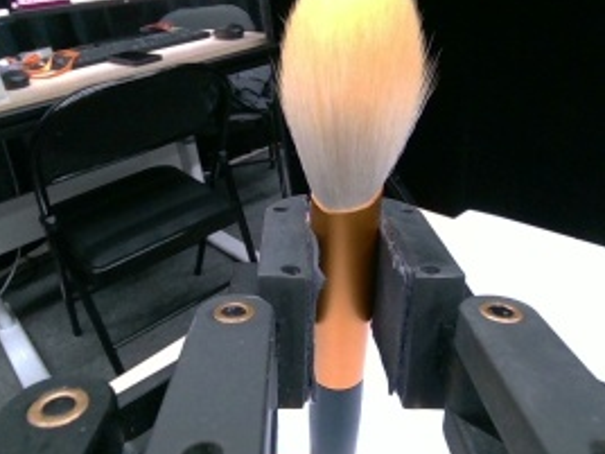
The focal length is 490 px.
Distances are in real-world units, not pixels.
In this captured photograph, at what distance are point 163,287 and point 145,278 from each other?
0.10 m

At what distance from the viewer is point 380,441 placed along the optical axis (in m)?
0.33

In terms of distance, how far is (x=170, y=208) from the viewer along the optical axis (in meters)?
1.20

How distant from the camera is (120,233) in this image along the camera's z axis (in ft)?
3.63

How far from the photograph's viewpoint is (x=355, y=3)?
0.239 feet

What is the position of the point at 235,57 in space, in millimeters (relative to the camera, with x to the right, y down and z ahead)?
(-162, -412, 1199)

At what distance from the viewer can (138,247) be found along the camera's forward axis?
41.77 inches

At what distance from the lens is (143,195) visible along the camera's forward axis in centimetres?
128.2

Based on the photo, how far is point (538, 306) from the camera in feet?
1.42

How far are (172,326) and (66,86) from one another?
2.493 feet

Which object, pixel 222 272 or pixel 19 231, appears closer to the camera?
pixel 19 231

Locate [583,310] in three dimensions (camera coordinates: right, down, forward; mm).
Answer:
(246, 73, 423)

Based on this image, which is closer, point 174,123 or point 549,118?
point 549,118

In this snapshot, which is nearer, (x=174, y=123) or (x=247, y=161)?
(x=174, y=123)

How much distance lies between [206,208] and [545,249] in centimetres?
83.8

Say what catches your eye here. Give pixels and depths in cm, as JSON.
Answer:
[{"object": "makeup brush", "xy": [351, 93], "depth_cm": 7.7}]

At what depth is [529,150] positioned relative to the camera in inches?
39.52

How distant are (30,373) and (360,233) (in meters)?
1.48
